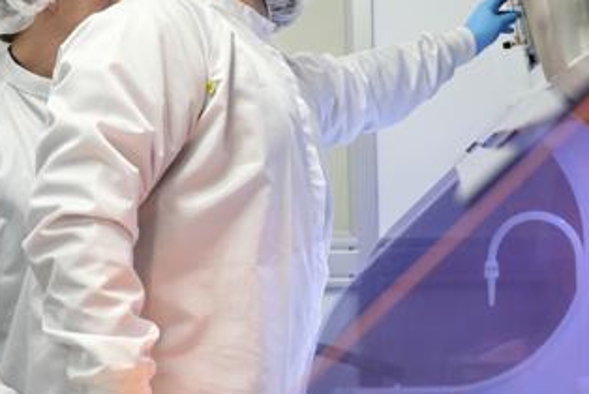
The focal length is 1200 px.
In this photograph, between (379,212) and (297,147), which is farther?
(379,212)

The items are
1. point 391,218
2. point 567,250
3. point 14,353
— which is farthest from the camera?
point 391,218

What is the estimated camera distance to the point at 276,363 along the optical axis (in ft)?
4.51

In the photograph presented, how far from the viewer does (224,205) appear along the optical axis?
1355mm

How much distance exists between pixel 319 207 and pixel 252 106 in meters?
0.16

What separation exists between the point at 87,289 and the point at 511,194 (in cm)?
52

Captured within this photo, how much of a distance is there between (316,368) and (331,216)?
0.21 meters

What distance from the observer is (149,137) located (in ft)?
4.29

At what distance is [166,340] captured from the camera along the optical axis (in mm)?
1347

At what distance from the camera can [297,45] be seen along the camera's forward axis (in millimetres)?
2860

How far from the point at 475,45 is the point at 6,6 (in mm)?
769

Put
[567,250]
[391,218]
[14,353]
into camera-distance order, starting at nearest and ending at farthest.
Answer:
[567,250] < [14,353] < [391,218]

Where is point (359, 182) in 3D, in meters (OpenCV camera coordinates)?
(0.14, -0.03, 2.67)

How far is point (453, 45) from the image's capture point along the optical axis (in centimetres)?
200

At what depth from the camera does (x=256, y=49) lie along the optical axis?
4.92 feet

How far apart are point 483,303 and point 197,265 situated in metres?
0.34

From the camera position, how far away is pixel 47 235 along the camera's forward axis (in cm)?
129

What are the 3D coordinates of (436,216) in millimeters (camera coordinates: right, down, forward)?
(194, 27, 1635)

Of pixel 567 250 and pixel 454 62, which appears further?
pixel 454 62

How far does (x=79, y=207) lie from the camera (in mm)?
1271

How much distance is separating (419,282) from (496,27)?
0.74 metres

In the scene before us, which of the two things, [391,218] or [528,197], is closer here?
[528,197]

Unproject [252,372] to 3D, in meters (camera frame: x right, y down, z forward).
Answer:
(-0.05, 0.20, 1.35)
